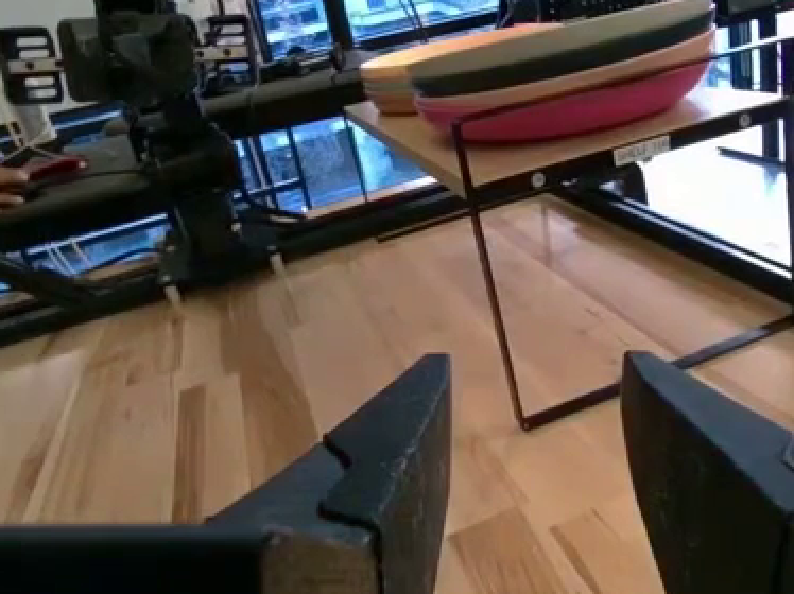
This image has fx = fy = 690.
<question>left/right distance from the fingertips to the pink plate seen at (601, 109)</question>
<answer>5.7 cm to the right.</answer>
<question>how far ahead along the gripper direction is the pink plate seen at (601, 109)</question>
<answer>~28.5 cm.</answer>
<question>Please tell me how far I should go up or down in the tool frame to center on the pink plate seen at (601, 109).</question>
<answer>0.2 cm up.</answer>
